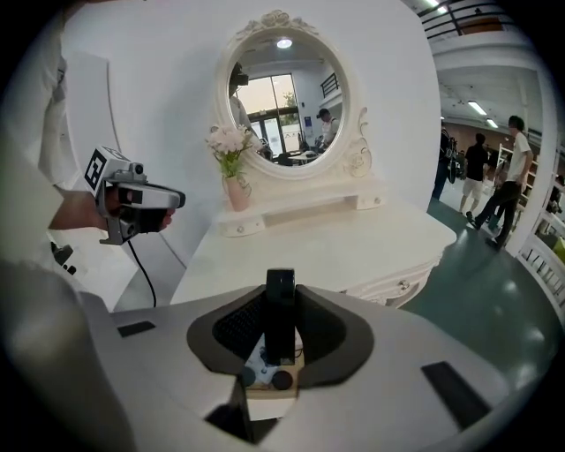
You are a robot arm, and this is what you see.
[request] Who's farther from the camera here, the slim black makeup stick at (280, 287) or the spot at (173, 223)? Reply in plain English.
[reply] When the slim black makeup stick at (280, 287) and the spot at (173, 223) are compared by camera distance, the farther is the spot at (173, 223).
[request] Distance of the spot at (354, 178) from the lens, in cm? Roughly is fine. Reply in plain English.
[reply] The z-distance from the camera to the spot at (354, 178) is 54 centimeters.
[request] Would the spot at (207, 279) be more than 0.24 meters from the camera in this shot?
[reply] yep
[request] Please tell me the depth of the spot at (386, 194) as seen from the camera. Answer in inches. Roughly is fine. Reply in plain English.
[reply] The spot at (386, 194) sits 19 inches from the camera.
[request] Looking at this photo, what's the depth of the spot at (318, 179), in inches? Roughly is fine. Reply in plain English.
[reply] The spot at (318, 179) sits 21 inches from the camera.
